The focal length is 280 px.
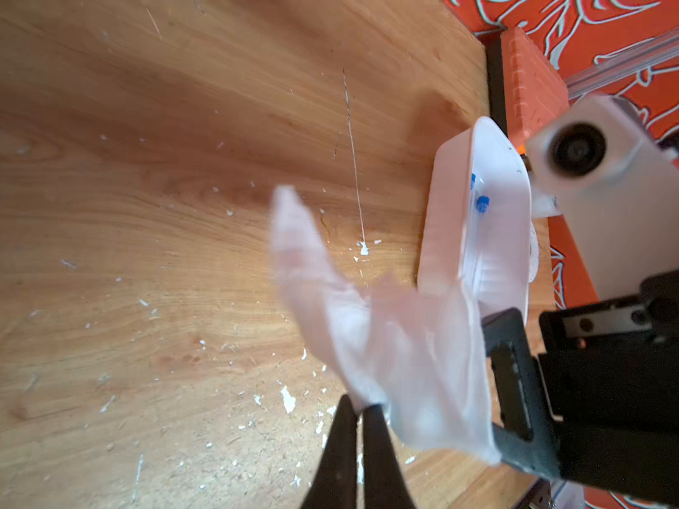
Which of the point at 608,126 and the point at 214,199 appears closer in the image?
the point at 608,126

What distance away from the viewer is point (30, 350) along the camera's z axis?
15.6cm

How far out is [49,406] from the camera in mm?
159

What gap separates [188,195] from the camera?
0.200 meters

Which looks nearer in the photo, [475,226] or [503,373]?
[503,373]

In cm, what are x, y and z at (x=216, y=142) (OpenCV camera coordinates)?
(-8.8, -7.7, 21.3)

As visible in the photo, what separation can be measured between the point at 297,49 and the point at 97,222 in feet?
0.670

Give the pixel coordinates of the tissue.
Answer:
(389, 353)

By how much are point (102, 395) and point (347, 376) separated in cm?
15.5

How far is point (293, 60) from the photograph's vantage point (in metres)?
0.255

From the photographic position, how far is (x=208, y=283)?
0.669 feet

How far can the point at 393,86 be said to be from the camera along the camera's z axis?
332 millimetres

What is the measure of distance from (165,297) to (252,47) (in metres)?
0.192

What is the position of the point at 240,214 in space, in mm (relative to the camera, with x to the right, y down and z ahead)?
(-73, -28, 219)

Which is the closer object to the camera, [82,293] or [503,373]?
[503,373]

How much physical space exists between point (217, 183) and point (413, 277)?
0.728 ft

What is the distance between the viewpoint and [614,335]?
0.110 metres

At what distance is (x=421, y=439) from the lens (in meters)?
0.094
